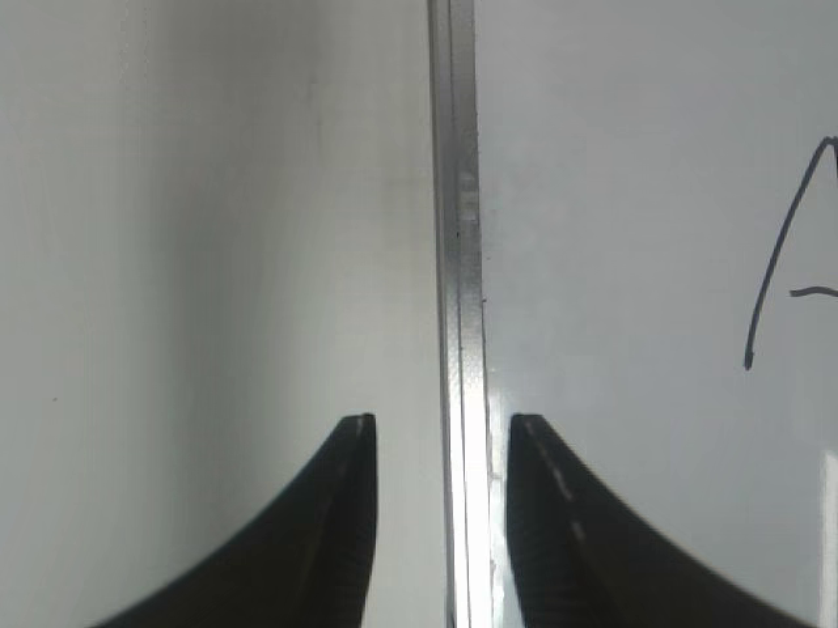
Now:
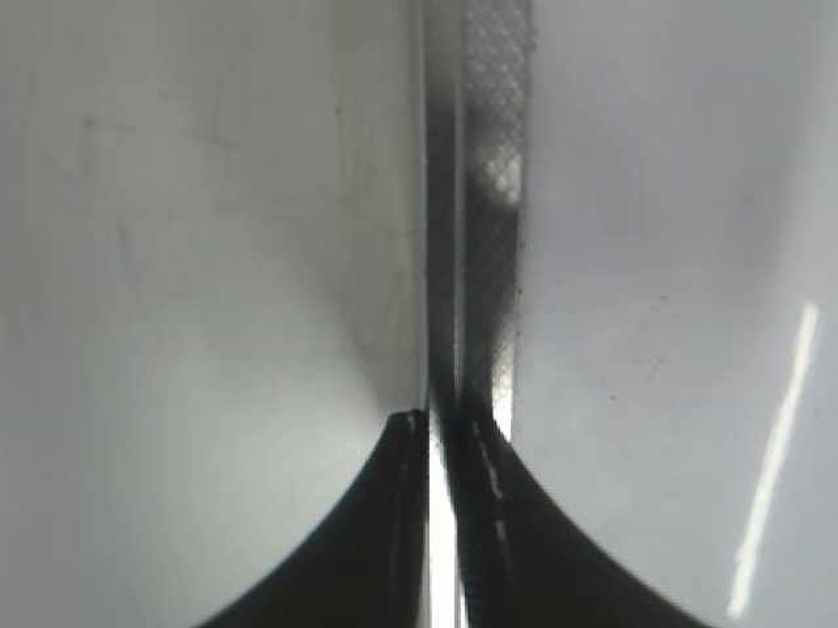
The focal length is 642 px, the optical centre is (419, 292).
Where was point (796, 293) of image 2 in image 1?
[596, 147]
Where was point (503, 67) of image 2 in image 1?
[466, 52]
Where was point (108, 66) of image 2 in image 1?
[327, 59]
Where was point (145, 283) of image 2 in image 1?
[329, 143]
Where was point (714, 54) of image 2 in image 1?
[543, 51]
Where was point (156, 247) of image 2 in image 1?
[335, 128]
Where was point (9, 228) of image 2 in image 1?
[282, 120]
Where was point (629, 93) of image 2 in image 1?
[512, 62]
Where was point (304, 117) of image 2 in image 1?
[394, 76]
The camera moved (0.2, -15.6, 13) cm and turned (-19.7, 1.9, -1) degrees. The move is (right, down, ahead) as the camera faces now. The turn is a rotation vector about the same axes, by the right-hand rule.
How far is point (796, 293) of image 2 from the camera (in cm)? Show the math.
Same point in image 1: (596, 147)
Lens distortion: small
With the camera's turn undone = (596, 147) rotated by (19.7, -1.9, 1) degrees = (603, -109)
Parallax in y = -109 - 293 = -402 px
Pixels from centre = -109 - 292 = -401 px
Depth = (focal length * move down - pixels from centre * move ahead) / parallax = (642 * (-15.6) - (-401) * 13) / (-402) = (-10015.2 - (-5213)) / (-402) = -4802.2 / (-402) = 11.9 cm
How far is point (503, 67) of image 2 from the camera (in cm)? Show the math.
Same point in image 1: (466, 52)
Lens distortion: small
With the camera's turn undone = (466, 52) rotated by (19.7, -1.9, 1) degrees = (460, -248)
Parallax in y = -248 - 67 = -315 px
Pixels from centre = -248 - 292 = -540 px
Depth = (focal length * move down - pixels from centre * move ahead) / parallax = (642 * (-15.6) - (-540) * 13) / (-315) = (-10015.2 - (-7020)) / (-315) = -2995.2 / (-315) = 9.5 cm
